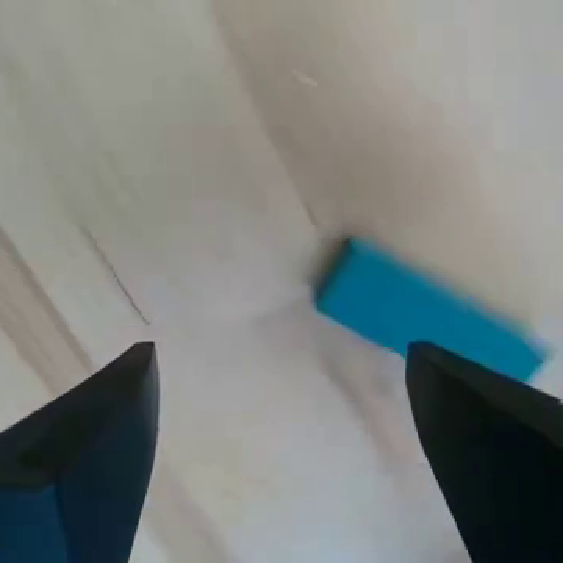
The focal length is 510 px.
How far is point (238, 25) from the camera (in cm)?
13.7
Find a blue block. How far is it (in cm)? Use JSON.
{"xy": [383, 299], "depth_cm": 15.9}
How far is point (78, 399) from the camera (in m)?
0.075
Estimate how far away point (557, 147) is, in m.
0.141
